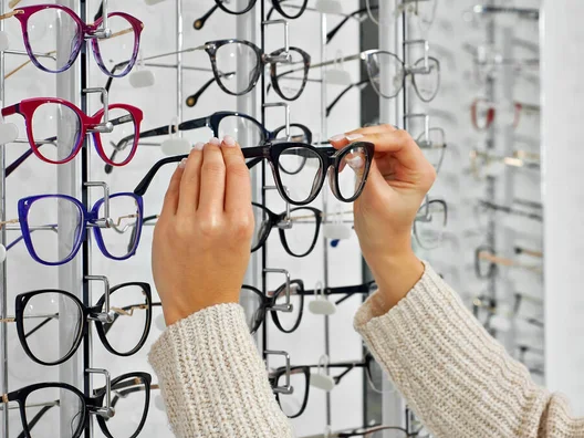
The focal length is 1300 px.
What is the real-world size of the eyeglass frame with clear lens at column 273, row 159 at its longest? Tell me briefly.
Best guess, 15.6 cm.
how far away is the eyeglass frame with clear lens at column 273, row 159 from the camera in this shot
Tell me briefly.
About 88.7 cm from the camera.
